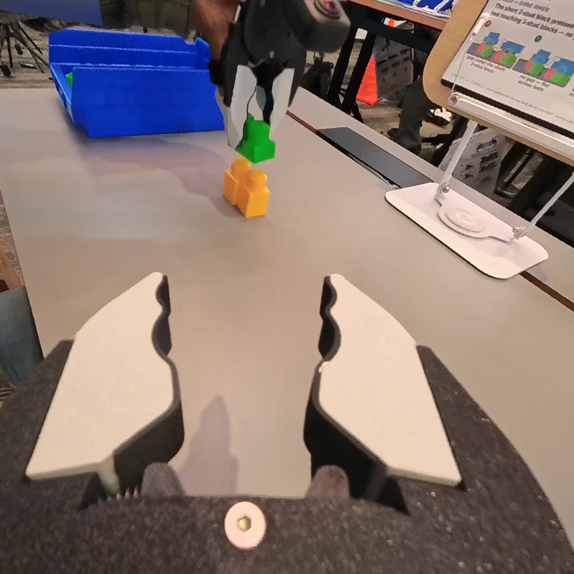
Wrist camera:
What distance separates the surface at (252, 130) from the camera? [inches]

15.1 inches

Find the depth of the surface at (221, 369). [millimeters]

283 millimeters

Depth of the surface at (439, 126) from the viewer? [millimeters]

3526 millimeters

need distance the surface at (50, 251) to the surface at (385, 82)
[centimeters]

310.8 centimeters

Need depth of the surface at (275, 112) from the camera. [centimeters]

39.6 centimeters

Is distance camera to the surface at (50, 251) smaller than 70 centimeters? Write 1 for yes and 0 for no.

1

